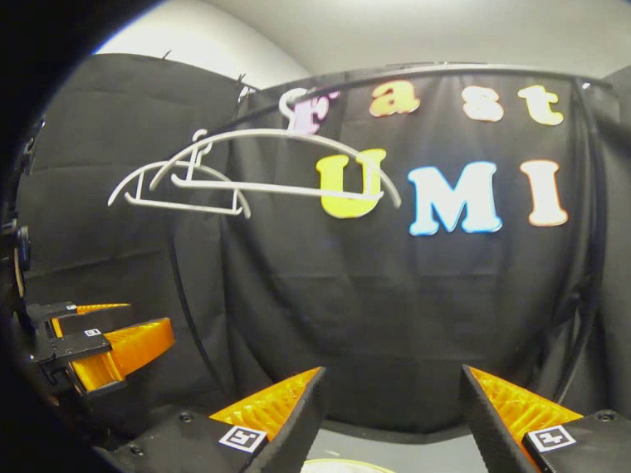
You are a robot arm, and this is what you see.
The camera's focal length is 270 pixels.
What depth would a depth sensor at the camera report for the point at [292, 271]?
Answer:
I'd say 106.9 cm.
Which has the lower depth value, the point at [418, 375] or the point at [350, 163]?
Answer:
The point at [418, 375], it seems.
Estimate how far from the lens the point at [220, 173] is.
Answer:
About 132.0 cm.
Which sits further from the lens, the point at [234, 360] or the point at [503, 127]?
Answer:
The point at [234, 360] is more distant.
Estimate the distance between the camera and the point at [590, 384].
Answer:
It's roughly 40.5 cm from the lens.
